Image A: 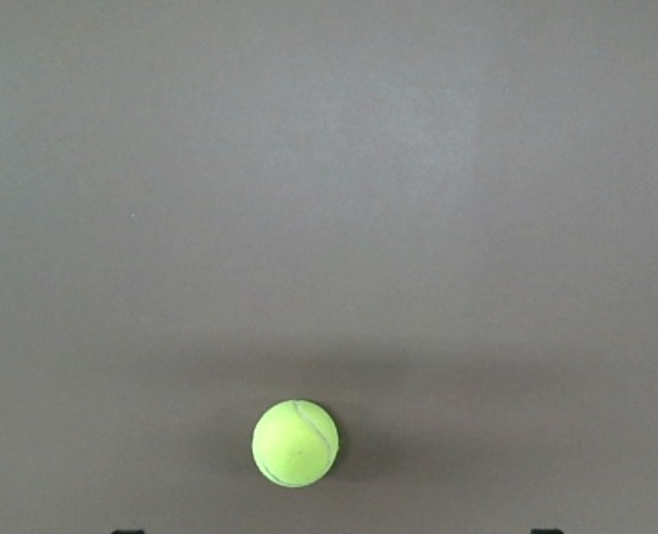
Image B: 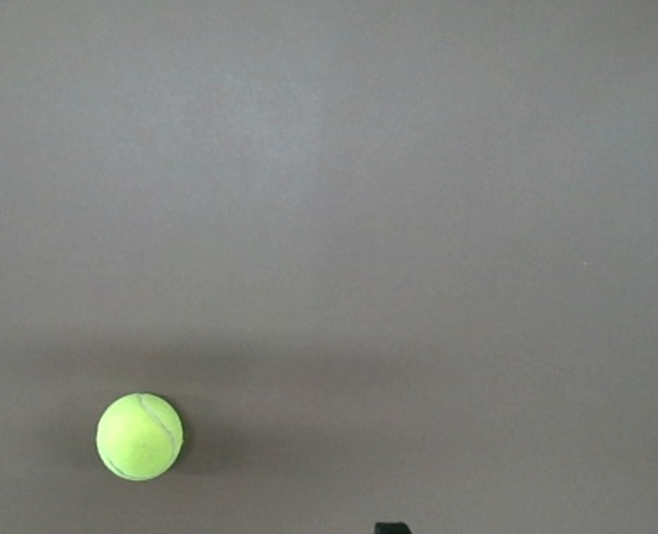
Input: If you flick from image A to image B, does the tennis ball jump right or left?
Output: Left.
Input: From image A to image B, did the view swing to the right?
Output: Yes.
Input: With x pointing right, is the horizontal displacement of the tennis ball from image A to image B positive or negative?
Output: Negative.
